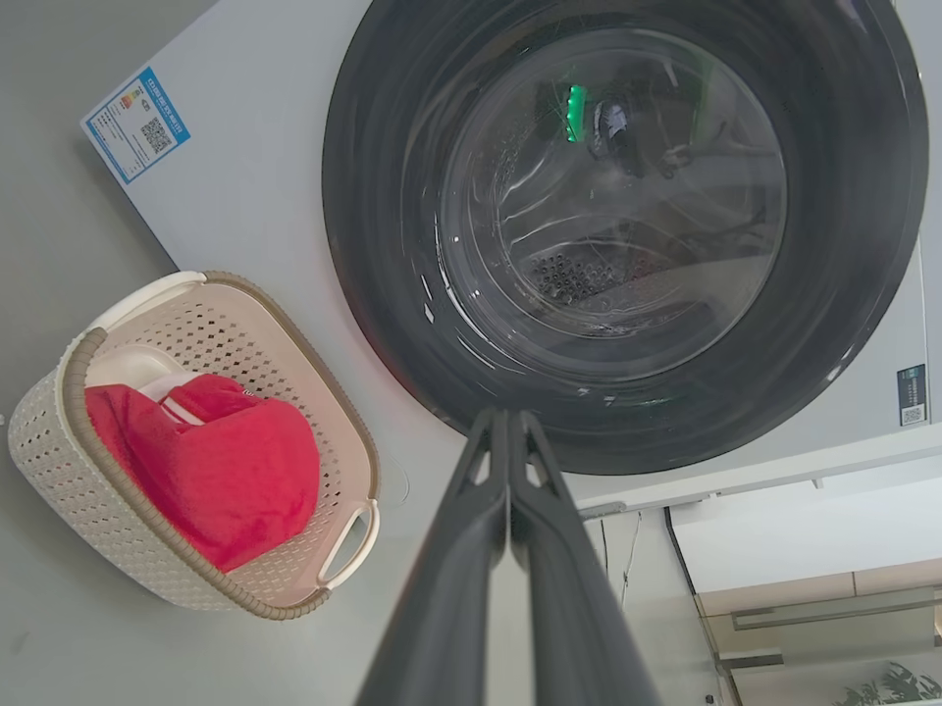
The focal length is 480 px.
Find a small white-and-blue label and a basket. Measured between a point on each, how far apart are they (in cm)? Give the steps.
Small white-and-blue label: pixel (136, 126), depth ≈ 40.6 cm
Basket: pixel (206, 320), depth ≈ 42.3 cm
Offset in the image plane ≈ 18.2 cm
Depth offset = 42.3 − 40.6 = 1.7 cm
Total distance = √(offset in the image plane² + depth offset²) = √(18.2² + 1.7²) = 18.3 cm
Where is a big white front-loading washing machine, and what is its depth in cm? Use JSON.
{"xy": [677, 222], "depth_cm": 42.5}
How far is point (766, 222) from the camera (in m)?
0.40
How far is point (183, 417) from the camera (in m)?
0.40
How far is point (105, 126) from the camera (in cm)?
40.8
